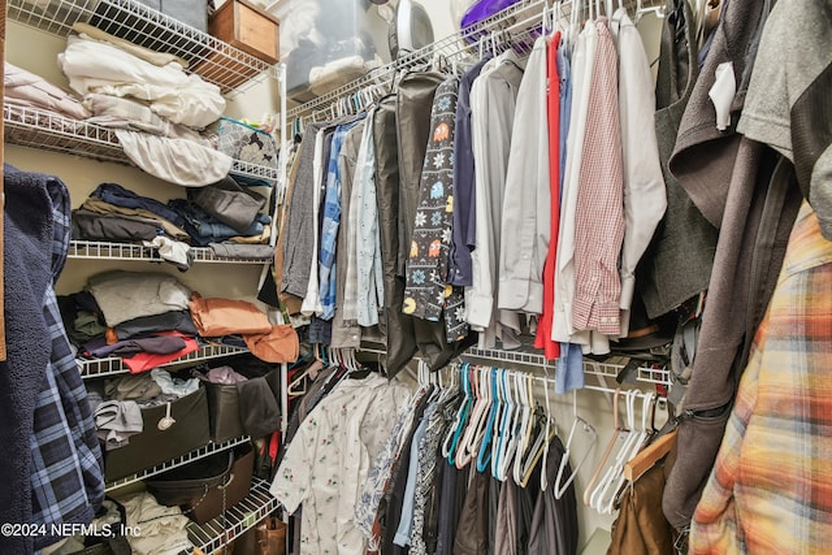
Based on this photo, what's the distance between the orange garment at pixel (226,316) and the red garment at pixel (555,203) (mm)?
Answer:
1121 millimeters
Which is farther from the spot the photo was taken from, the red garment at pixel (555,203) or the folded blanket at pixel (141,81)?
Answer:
the folded blanket
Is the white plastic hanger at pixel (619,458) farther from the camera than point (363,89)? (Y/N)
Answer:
N
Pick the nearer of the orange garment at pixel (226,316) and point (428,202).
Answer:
point (428,202)
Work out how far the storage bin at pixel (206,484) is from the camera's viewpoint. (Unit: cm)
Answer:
148.1 centimeters
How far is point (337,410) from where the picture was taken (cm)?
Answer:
158.4 centimeters
